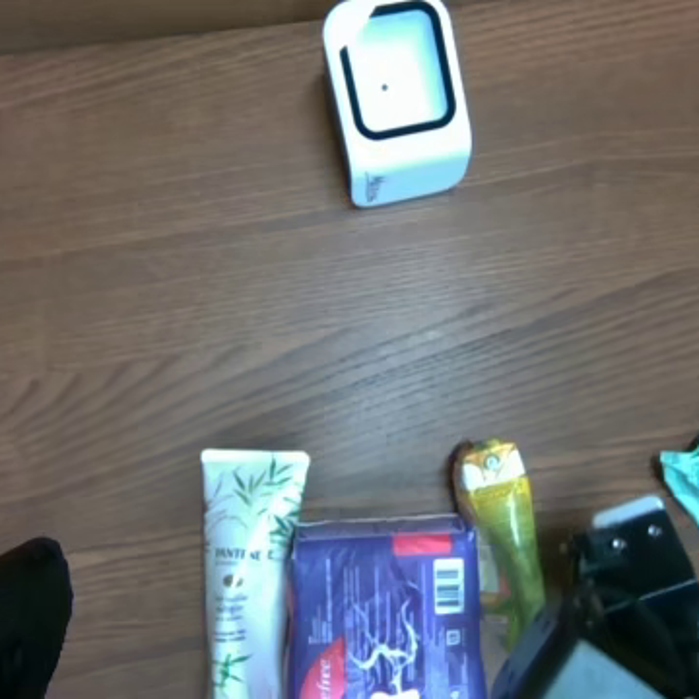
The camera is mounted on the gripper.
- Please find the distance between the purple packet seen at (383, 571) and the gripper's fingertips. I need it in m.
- 0.315 m
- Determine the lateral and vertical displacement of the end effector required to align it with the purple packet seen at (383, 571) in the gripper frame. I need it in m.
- 0.003 m to the left, 0.225 m down
